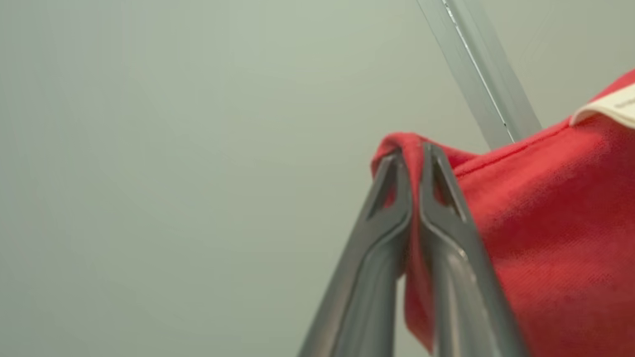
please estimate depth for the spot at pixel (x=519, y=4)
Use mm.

480

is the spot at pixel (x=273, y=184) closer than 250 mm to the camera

no

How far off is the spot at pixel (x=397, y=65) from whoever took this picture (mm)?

487

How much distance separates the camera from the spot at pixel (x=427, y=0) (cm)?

48.6

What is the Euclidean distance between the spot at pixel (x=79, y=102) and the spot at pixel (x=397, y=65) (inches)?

14.4

